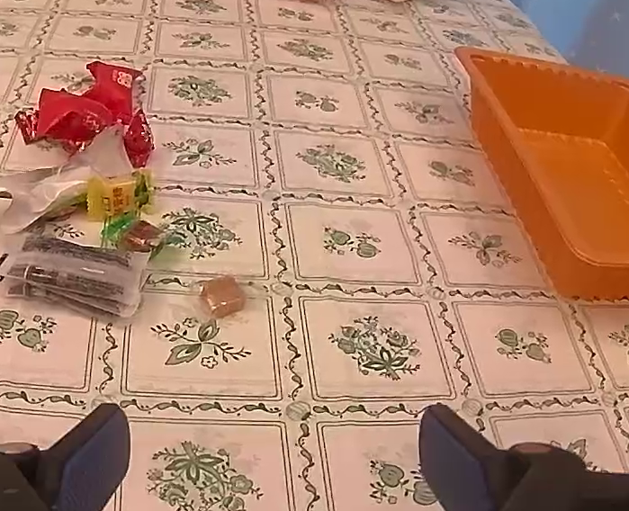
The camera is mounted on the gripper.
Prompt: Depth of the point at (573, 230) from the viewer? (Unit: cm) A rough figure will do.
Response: ~41 cm

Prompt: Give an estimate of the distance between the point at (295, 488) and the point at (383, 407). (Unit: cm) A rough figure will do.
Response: ~7 cm

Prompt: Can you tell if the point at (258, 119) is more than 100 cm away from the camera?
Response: no

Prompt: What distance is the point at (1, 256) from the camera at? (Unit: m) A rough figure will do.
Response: ~0.36 m

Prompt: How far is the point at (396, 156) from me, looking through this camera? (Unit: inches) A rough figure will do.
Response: ~21 in

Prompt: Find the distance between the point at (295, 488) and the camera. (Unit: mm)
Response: ~315 mm

